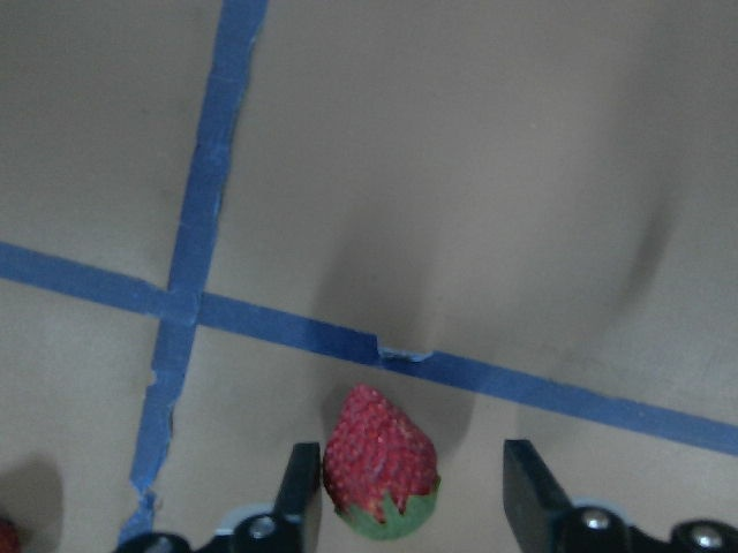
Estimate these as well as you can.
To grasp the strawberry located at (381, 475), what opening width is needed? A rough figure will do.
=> I'd put it at 0.03 m.
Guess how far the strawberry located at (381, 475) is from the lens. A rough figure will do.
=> I'd estimate 0.13 m.
